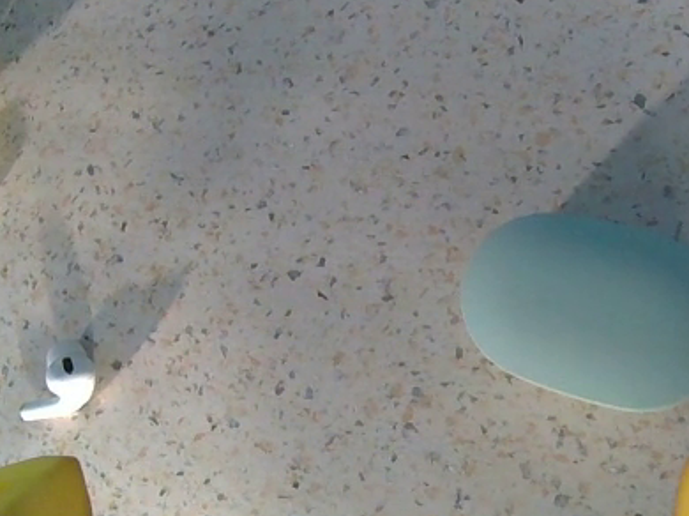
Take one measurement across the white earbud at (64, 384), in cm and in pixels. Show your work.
Actual size ≈ 2.6 cm
Edge pixels: (49, 418), (82, 347)
Apparent size = √((82 - 49)² + (418 - 347)²) = 78 px
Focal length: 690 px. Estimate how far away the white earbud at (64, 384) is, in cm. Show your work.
Depth = focal length × actual size / apparent size = 690 × 2.6 / 78 = 23.0 cm
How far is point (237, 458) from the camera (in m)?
0.206
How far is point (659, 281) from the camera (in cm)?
14.9
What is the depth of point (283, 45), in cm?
23.5
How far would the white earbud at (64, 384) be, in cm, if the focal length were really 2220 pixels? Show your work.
Depth = focal length × actual size / apparent size = 2220 × 2.6 / 78 = 74.0 cm
